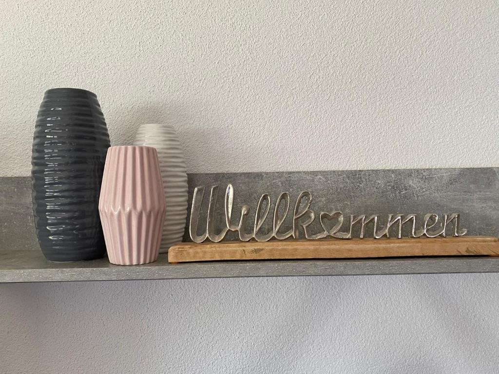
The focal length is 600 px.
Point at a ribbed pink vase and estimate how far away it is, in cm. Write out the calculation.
Pixel: (131, 204)
Opposite edges: (131, 145), (132, 264)
Size in the image = √((132 - 131)² + (264 - 145)²) = 119 px
Physical size ≈ 16.0 cm
Distance = focal length · physical size / size in the image = 600 · 16.0 / 119 = 80.7 cm
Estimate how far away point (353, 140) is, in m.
0.973
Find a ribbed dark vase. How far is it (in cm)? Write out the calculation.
Pixel: (68, 175)
Opposite edges: (68, 88), (68, 260)
Size in the image = 260 - 88 = 172 px
Physical size ≈ 23.9 cm
Distance = focal length · physical size / size in the image = 600 · 23.9 / 172 = 83.4 cm
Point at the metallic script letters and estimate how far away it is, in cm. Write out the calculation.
Pixel: (307, 220)
Opposite edges: (191, 214), (466, 230)
Size in the image = √((466 - 191)² + (230 - 214)²) = 275 px
Physical size ≈ 39.1 cm
Distance = focal length · physical size / size in the image = 600 · 39.1 / 275 = 85.3 cm
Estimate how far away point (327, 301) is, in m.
0.975
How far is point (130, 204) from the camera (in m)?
0.804
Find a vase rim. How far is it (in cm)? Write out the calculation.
Pixel: (69, 89)
Opposite edges: (45, 90), (96, 95)
Size in the image = √((96 - 45)² + (95 - 90)²) = 51 px
Physical size ≈ 7.2 cm
Distance = focal length · physical size / size in the image = 600 · 7.2 / 51 = 84.7 cm
